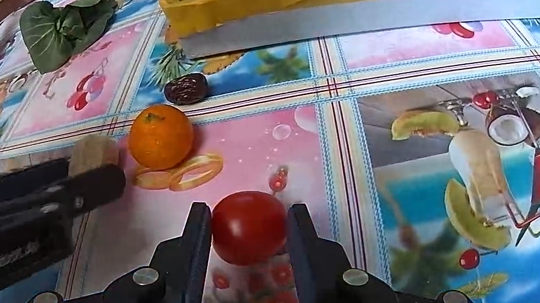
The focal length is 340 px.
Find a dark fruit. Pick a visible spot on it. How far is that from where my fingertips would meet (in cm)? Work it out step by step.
Where the fingertips would meet: at (248, 217), depth: about 12.9 cm
Dark fruit: at (188, 89), depth: about 20.1 cm
Forward = object depth - fingertip depth = 20.1 - 12.9 = 7.2 cm
Right of the fingertips: about -3.6 cm
Down from the fingertips: about -5.8 cm
Distance = sqrt(forward^2 + right^2 + down^2) = sqrt(7.2^2 + (-3.6)^2 + (-5.8)^2) = 9.9 cm
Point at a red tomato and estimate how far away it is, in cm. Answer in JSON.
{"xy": [248, 222], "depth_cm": 11.8}
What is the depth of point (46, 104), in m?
0.27
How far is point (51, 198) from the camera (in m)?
0.12
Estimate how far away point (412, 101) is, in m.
0.16
